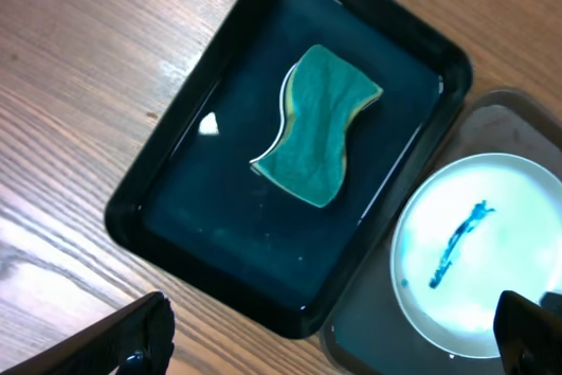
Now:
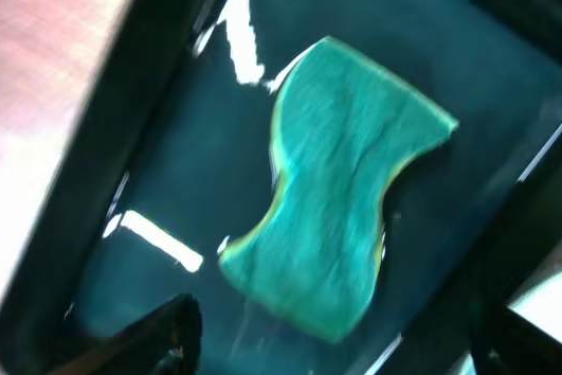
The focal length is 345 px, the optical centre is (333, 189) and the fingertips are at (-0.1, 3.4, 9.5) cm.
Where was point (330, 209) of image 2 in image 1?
[319, 131]
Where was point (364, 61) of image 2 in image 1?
[336, 56]
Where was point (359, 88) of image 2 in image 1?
[334, 68]
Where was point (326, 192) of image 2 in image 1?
[317, 120]
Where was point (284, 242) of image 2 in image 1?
[292, 149]
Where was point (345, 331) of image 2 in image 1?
[326, 203]
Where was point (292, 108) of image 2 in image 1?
[301, 75]
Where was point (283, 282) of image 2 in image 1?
[291, 172]
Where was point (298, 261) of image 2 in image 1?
[300, 160]
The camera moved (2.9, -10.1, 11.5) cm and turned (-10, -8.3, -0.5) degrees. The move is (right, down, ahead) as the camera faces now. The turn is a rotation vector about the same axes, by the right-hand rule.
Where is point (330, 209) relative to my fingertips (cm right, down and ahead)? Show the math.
Same point in image 1: (319, 131)
Lens distortion: small
Without the rotation = (319, 131) rotated by (10, 8.3, 0.5) degrees = (371, 66)
Parallax in y = 66 - 209 = -143 px
Pixels from centre = 66 - 189 = -123 px
Depth = (focal length * move down - pixels from centre * move ahead) / parallax = (345 * (-10.1) - (-123) * 11.5) / (-143) = (-3484.5 - (-1414.5)) / (-143) = -2070 / (-143) = 14.5 cm
Right of the camera = (x - centre x) * depth / focal length = (330 - 333) * 14.5 / 345 = -0.1 cm
Down from the camera = (y - centre y) * depth / focal length = (209 - 189) * 14.5 / 345 = 0.8 cm
From the fingertips = (right, down, depth) - fingertips = (-0.1, 0.8, 14.5) - (-0.1, 3.4, 9.5) = (0.0, -2.6, 5.0) cm
Between the fingers? no
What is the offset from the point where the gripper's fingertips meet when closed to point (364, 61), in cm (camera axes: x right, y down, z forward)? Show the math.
Same point in image 1: (336, 56)
Lens distortion: small
Without the rotation = (336, 56) rotated by (10, 8.3, 0.5) degrees = (391, -21)
Parallax in y = -21 - 61 = -82 px
Pixels from centre = -21 - 189 = -210 px
Depth = (focal length * move down - pixels from centre * move ahead) / parallax = (345 * (-10.1) - (-210) * 11.5) / (-82) = (-3484.5 - (-2415)) / (-82) = -1069.5 / (-82) = 13.0 cm
Right of the camera = (x - centre x) * depth / focal length = (364 - 333) * 13.0 / 345 = 1.2 cm
Down from the camera = (y - centre y) * depth / focal length = (61 - 189) * 13.0 / 345 = -4.8 cm
From the fingertips = (right, down, depth) - fingertips = (1.2, -4.8, 13.0) - (-0.1, 3.4, 9.5) = (1.3, -8.2, 3.5) cm
Between the fingers? no
